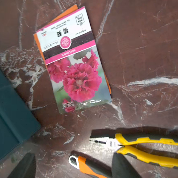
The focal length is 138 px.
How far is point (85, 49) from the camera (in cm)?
27.2
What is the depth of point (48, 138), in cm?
33.5
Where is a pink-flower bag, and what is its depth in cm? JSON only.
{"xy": [75, 62], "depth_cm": 28.3}
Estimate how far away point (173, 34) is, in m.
0.221
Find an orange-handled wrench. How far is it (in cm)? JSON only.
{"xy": [92, 168], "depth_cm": 28.8}
